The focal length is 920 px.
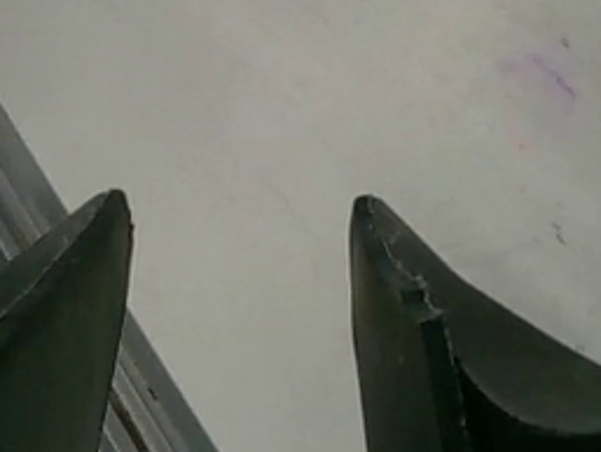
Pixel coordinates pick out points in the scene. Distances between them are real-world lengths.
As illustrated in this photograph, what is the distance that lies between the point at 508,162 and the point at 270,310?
0.364ft

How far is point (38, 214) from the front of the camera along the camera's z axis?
1.496ft

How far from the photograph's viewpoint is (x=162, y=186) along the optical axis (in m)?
0.391

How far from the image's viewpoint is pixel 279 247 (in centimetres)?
34.6

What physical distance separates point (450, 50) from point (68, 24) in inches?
8.69

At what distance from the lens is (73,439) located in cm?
11.7

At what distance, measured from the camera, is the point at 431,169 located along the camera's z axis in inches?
11.88

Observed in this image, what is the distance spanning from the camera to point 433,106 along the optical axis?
0.991 feet

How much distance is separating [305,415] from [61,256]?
0.231 metres

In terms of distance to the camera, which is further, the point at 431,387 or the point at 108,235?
the point at 108,235

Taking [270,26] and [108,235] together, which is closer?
[108,235]

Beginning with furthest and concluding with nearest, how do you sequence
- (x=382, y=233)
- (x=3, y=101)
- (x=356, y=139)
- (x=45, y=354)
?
(x=3, y=101), (x=356, y=139), (x=382, y=233), (x=45, y=354)

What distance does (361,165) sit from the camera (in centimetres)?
32.1

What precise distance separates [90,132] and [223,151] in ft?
0.298

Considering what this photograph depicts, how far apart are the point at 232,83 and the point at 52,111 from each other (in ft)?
0.413

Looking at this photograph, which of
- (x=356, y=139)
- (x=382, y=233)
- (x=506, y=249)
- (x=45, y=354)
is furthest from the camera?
(x=356, y=139)

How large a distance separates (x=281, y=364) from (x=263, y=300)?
0.024 meters

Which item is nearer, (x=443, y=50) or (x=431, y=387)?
(x=431, y=387)

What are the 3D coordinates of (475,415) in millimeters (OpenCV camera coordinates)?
(13, 14, 70)

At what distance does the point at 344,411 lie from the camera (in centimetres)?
32.3

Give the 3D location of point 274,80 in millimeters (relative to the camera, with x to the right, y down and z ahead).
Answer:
(-10, -56, 349)

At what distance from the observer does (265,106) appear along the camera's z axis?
13.86 inches

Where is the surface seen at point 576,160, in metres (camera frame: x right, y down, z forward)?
(0.081, -0.019, 0.270)
